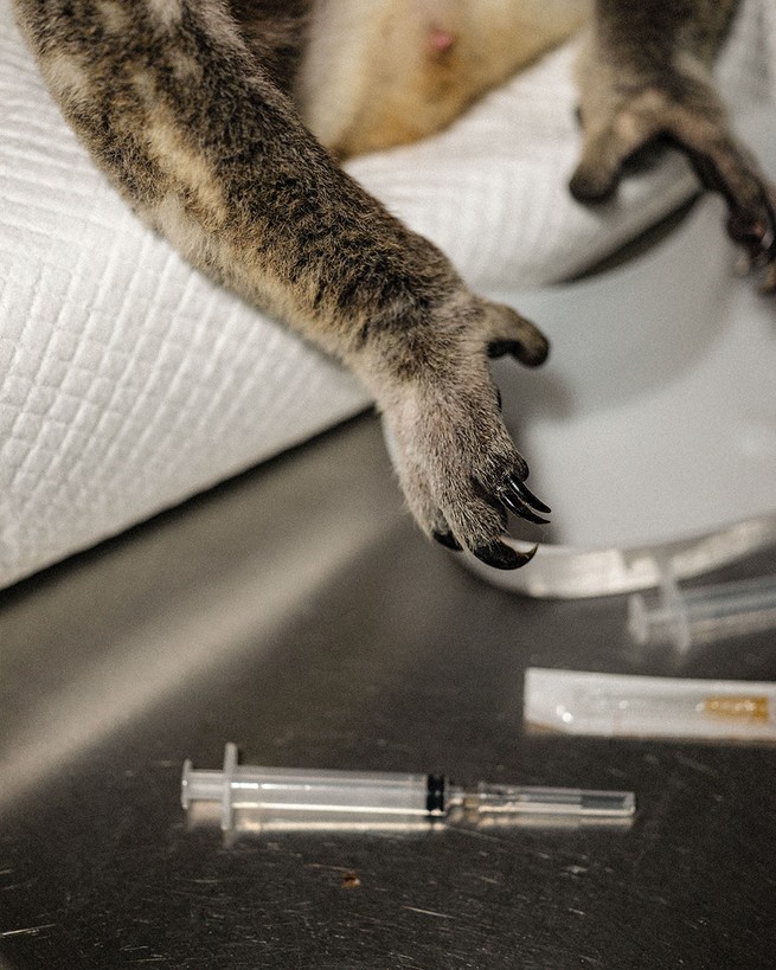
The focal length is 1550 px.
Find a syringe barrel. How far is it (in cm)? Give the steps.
Location: (312, 792)
Edges: (181, 788), (442, 800)
Size in the image = √((442 − 181)² + (800 − 788)²) = 261 px
True size ≈ 7.3 cm
Distance = focal length × true size / size in the image = 1550 × 7.3 / 261 = 43.4 cm
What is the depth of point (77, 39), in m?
0.421
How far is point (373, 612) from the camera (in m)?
0.484
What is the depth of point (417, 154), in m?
0.528
